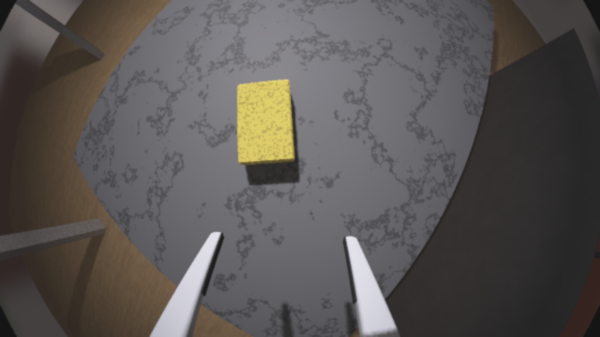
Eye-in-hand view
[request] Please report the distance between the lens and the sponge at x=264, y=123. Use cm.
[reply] Roughly 23 cm.
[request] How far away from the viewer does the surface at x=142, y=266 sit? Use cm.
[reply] Looks like 97 cm.
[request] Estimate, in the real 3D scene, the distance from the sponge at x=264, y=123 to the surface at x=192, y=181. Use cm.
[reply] Around 13 cm.
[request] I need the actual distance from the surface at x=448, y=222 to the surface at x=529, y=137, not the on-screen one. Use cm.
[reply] roughly 34 cm
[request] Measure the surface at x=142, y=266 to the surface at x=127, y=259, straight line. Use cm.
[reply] Best guess: 14 cm.
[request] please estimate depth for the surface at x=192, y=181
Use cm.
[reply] It's about 26 cm away.
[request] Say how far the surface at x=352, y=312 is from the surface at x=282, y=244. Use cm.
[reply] 16 cm
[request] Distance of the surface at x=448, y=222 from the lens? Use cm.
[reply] The camera is 47 cm from the surface at x=448, y=222.
